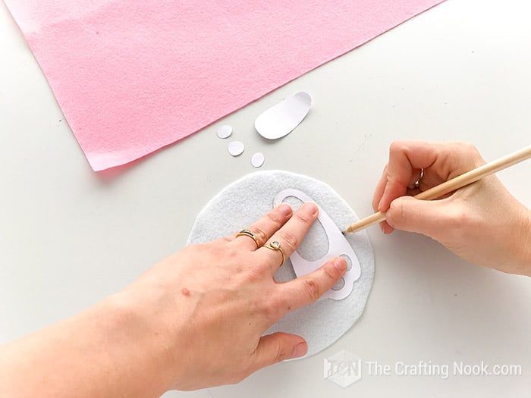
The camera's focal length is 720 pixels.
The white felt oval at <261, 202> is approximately 0.129 metres in width.
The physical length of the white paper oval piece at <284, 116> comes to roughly 0.046 metres.
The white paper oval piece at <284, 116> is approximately 0.022 metres in width.
